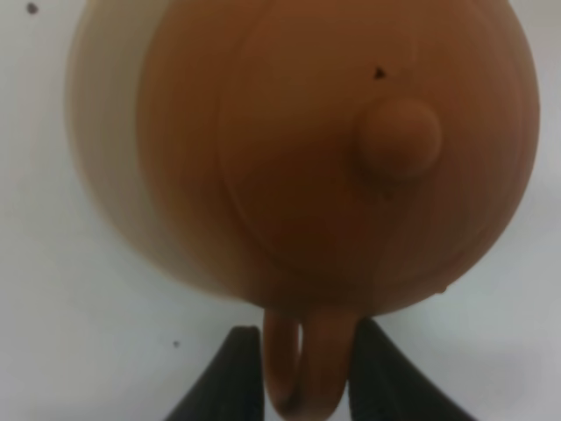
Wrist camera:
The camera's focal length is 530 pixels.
Is point 457,310 more in the foreground than point 89,103?
No
Which is farther out, point 58,367 or point 383,338?
Point 58,367
Find the distance between point 351,390 and the camera. Measure in centimeters. A rough figure will do.
11 centimeters
If you stretched a string from point 383,338 straight to point 89,103, how long would it be? Measure in centimeters. A rough figure will do.
10 centimeters
Depth of point 53,159 from the viewer? Measure in centimeters. A rough figure will do.
15 centimeters
Check whether the distance from the camera to point 10,33 is below 21 centimeters.
Yes
